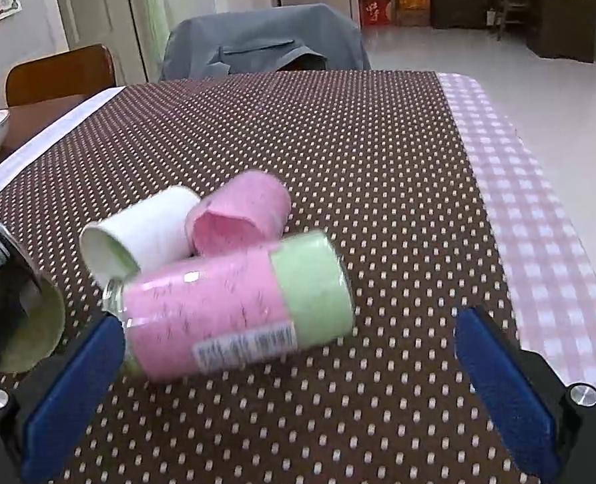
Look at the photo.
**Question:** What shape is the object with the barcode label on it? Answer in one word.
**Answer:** Cylinder

**Question:** Tell me if the dotted tablecloth seen at (288,131) is nearer to the camera than 100 centimetres. Return JSON.
**Answer:** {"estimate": true}

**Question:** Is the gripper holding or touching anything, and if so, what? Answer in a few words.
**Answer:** Nothing, it's open and empty.

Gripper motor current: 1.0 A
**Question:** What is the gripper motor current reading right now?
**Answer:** The gripper motor current is 1.0 A.

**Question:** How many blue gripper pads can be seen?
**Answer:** There are two blue gripper pads.

